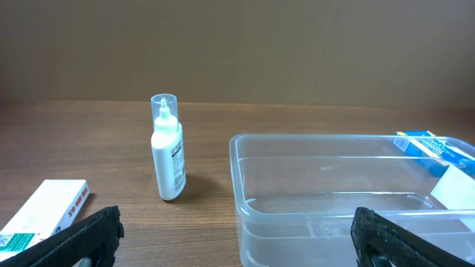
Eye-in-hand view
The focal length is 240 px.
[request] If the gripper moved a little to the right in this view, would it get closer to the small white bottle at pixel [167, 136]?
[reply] No.
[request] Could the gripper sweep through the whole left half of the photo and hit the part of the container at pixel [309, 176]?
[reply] No.
